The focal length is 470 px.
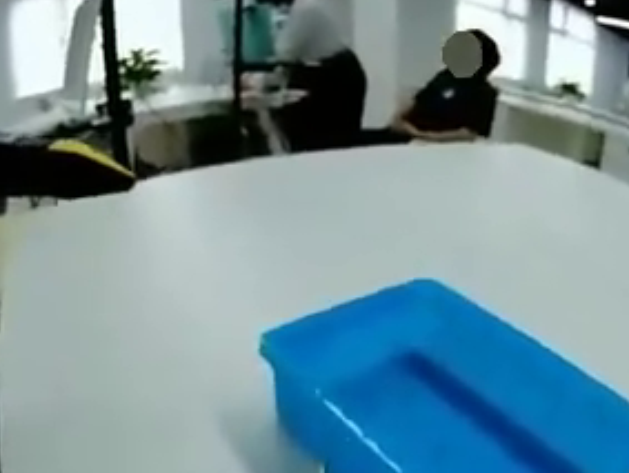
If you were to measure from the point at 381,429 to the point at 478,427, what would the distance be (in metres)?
0.056

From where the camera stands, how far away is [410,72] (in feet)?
13.243

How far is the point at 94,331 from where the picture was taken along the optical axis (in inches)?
12.77

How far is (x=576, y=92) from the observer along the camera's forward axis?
15.860 ft

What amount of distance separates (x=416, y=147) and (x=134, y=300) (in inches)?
29.40

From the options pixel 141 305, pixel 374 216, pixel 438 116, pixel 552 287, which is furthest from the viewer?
pixel 438 116

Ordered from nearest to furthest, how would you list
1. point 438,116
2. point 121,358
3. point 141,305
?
point 121,358 → point 141,305 → point 438,116

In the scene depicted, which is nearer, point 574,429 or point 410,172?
point 574,429

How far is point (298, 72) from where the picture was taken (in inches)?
89.29

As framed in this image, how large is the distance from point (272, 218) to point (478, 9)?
5.335 meters

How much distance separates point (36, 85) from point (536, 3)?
18.100ft

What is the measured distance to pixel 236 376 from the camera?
0.279 m

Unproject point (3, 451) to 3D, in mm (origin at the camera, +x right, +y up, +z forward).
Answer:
(-183, -113, 208)

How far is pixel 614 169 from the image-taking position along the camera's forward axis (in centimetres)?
232.0

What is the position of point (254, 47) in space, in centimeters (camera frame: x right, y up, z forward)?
(-23.8, 79.0, 182.4)

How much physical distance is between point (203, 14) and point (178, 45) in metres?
0.378

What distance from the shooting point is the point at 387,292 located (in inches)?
10.73

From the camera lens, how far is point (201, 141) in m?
2.699

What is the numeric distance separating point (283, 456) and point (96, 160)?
179 mm

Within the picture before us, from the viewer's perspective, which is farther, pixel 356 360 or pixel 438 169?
pixel 438 169

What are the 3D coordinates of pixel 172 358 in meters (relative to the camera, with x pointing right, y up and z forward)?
(-0.095, -0.079, 0.295)

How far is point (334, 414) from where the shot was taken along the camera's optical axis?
18.2 centimetres

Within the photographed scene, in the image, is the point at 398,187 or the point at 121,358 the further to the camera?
the point at 398,187
